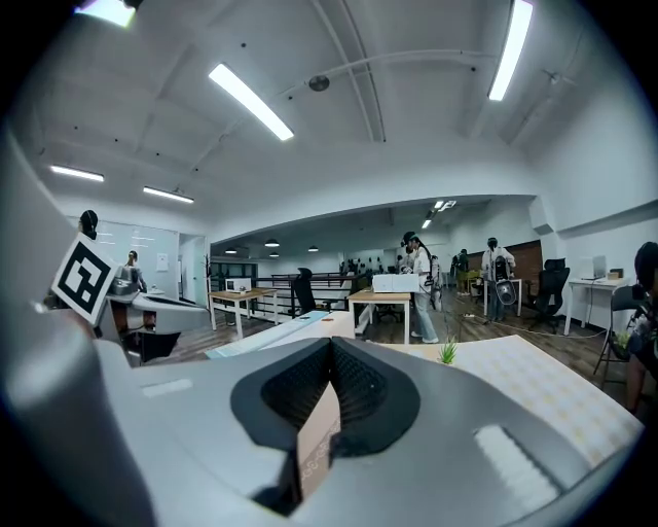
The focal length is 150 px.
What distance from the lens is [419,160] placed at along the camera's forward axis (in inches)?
81.99

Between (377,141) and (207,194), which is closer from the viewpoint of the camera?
(377,141)

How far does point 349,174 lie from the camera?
2.55m

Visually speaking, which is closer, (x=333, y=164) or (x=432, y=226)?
(x=333, y=164)

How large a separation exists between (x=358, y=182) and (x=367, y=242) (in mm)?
2838

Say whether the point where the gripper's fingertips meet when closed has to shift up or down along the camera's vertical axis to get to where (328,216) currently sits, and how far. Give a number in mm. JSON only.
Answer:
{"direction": "up", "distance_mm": 892}

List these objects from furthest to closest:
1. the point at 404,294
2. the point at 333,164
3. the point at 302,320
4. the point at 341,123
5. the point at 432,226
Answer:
the point at 432,226 > the point at 333,164 > the point at 341,123 > the point at 404,294 > the point at 302,320

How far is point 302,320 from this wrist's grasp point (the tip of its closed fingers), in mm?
281

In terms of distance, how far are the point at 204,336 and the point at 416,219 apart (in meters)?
6.31

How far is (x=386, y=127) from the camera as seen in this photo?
2042mm

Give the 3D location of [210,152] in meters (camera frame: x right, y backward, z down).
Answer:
(-2.619, -2.416, -2.351)

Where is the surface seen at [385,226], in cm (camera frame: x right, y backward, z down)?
(176.5, -495.1, -116.8)

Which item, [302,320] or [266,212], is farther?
[266,212]

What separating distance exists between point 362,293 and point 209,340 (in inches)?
105.47

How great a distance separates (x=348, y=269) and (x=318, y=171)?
334.6 centimetres

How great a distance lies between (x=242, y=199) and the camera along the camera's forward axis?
3.69 metres

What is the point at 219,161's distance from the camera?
2.72 meters

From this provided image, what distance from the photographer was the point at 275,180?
320.4 centimetres

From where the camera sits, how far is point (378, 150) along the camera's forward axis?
91.94 inches

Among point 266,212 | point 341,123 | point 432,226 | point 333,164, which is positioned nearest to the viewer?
point 341,123

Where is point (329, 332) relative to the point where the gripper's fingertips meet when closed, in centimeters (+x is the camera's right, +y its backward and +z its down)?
(0.2, -20.5, 9.7)

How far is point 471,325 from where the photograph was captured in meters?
2.02

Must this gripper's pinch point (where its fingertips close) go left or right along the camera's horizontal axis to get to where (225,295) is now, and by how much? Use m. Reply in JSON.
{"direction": "left", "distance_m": 1.819}

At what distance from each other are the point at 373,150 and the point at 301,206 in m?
1.70

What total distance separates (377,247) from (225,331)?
471.3 cm

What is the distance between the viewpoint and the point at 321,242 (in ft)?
18.42

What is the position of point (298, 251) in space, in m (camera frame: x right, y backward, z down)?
(-1.210, -5.553, -0.377)
